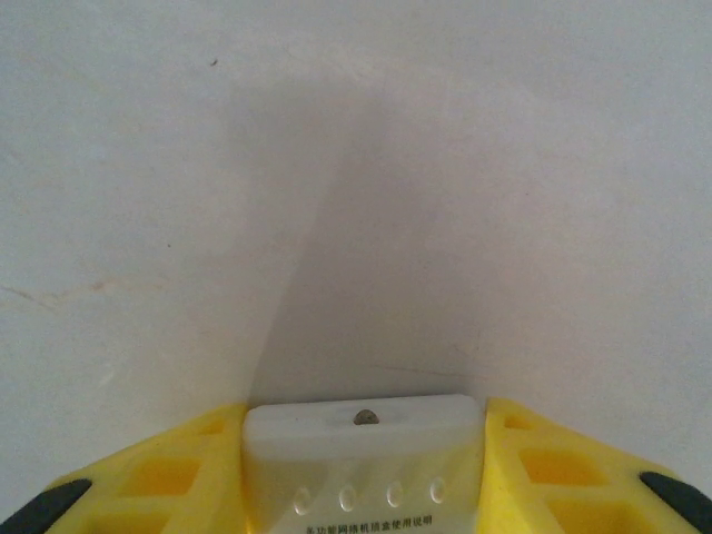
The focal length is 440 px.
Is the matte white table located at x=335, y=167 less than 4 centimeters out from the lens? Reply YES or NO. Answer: NO
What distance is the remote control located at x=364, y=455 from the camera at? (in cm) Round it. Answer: 8
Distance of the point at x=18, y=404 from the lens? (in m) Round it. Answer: 0.09
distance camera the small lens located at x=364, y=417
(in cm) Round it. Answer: 9
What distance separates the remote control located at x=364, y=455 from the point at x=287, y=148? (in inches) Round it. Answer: 2
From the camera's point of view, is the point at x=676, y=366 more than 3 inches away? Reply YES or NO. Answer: YES
